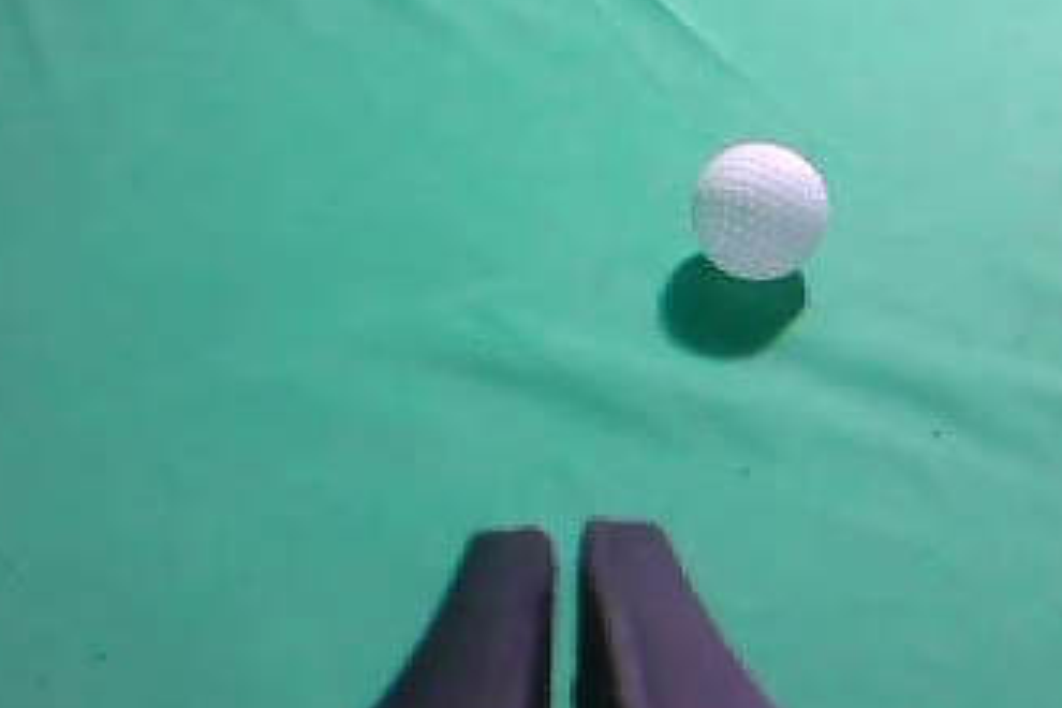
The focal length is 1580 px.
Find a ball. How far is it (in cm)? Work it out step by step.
Position in the image: (761, 201)
Endpoints: (693, 210), (828, 210)
Span in the image = 828 − 693 = 135 px
True span ≈ 3.8 cm
Depth = focal length × true span ÷ span in the image = 1580 × 3.8 ÷ 135 = 44.5 cm
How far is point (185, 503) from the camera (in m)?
0.404
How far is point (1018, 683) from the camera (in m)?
0.354
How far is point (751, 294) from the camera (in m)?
0.467
